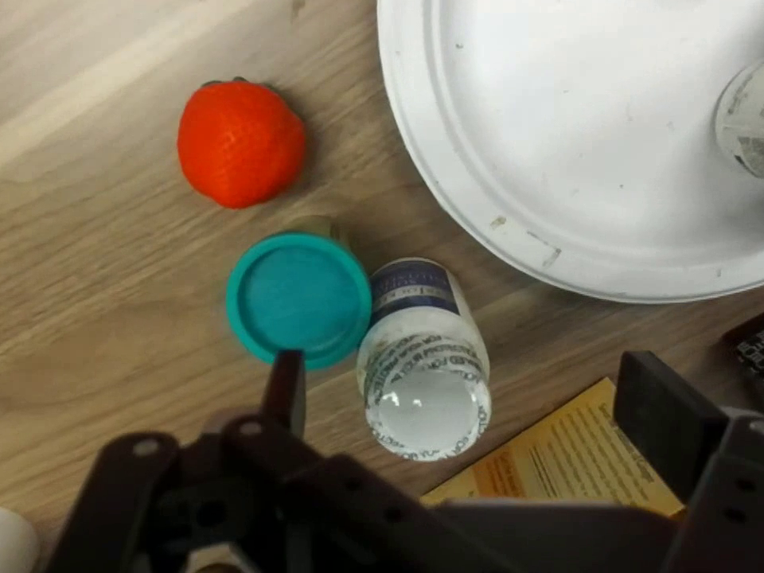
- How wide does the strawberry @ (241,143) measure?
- 4.6 cm
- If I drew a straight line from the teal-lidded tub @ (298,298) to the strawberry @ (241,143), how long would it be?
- 5.6 cm
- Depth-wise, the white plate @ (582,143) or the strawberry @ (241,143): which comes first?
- the strawberry
